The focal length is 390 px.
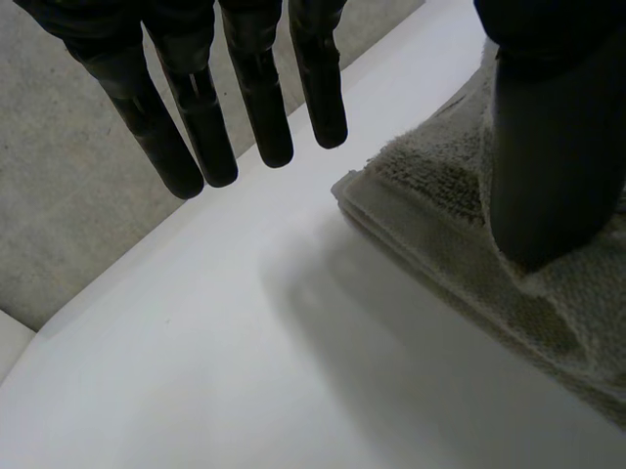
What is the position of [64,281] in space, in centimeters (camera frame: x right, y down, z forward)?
(-40.5, 7.2, 61.7)

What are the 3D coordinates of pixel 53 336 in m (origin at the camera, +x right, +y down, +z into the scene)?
(-0.339, 0.129, 0.495)

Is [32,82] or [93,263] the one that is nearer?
[32,82]

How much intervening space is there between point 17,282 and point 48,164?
0.199 m

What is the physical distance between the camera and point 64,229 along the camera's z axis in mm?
591

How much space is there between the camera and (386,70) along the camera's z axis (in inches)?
18.16

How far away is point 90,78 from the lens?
53.5 centimetres

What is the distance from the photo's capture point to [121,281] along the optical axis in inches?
18.84

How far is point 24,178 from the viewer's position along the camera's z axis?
1.816 feet

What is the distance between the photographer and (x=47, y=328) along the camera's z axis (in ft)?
1.856

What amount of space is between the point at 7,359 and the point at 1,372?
0.091ft

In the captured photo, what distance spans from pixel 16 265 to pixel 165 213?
0.778 feet

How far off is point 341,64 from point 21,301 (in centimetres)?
64.1

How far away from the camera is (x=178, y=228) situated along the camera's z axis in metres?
0.511

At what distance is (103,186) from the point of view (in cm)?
58.6

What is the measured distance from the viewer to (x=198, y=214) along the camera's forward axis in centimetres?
49.9

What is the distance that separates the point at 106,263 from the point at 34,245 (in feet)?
0.337

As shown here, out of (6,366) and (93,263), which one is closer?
(6,366)

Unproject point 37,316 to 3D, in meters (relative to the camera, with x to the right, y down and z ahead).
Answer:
(-0.450, 0.128, 0.619)

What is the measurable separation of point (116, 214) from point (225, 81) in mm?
270
